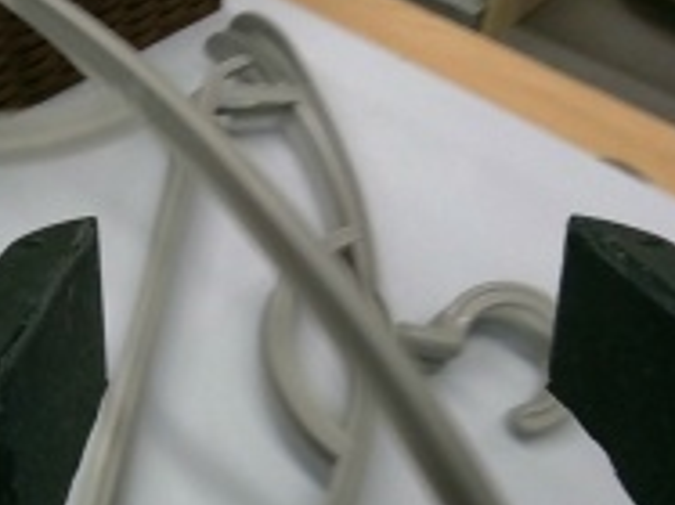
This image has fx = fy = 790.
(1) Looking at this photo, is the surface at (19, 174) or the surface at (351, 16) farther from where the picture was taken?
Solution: the surface at (351, 16)
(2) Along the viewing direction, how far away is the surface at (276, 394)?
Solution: 32.2 centimeters
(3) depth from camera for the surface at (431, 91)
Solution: 48.4 centimeters
